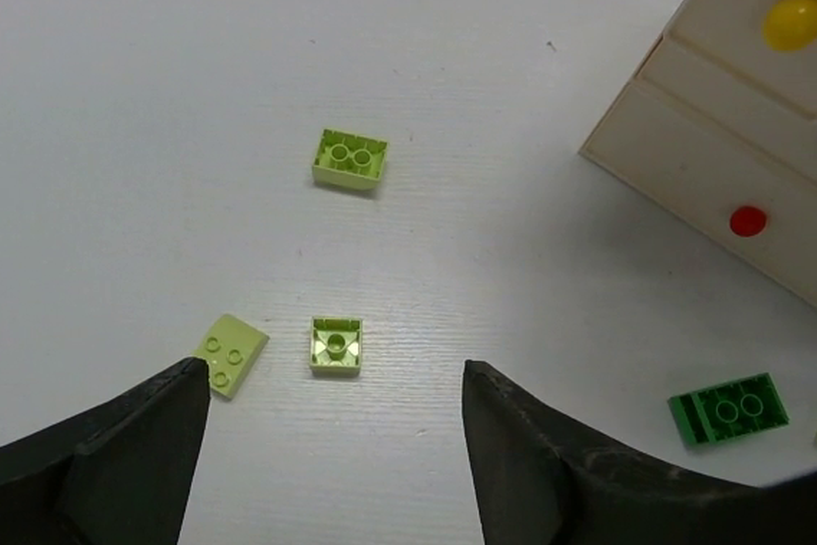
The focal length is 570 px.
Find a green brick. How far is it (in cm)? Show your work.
Pixel: (724, 411)
Opposite edges: (721, 384), (735, 437)
Span in the image = sqrt((735 - 721)^2 + (437 - 384)^2) = 55 px
Actual span: about 3.2 cm
Distance from the camera = focal length * actual span / span in the image = 570 * 3.2 / 55 = 33.2 cm
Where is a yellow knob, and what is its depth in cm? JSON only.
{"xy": [793, 26], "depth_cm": 20.1}
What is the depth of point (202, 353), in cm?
35.0
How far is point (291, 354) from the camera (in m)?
0.37
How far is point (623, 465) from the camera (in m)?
0.08
